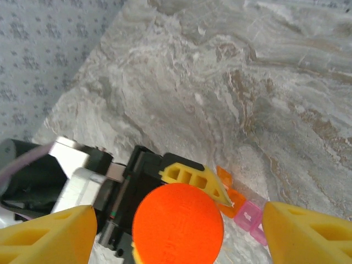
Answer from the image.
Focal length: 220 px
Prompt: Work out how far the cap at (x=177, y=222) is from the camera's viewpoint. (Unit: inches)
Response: 4.6

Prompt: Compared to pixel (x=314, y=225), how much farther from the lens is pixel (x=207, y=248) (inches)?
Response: 1.6

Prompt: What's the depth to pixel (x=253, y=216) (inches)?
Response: 12.5

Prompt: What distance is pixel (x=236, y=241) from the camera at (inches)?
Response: 13.3

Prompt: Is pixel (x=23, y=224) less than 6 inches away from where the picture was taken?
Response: yes

